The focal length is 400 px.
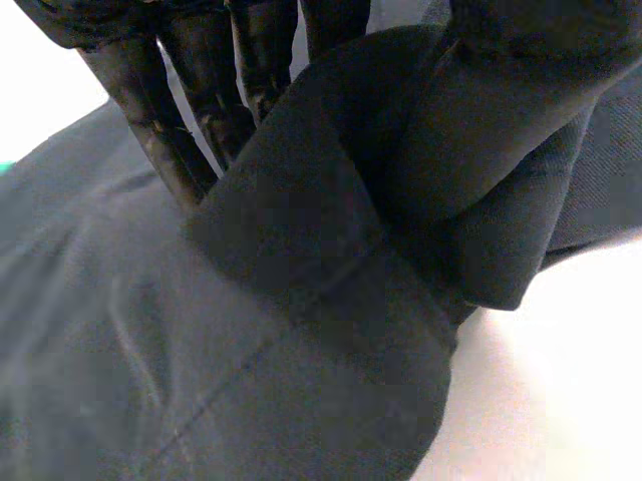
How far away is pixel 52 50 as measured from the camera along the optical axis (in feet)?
1.89

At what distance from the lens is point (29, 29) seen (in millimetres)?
555

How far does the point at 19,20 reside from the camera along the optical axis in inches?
21.58
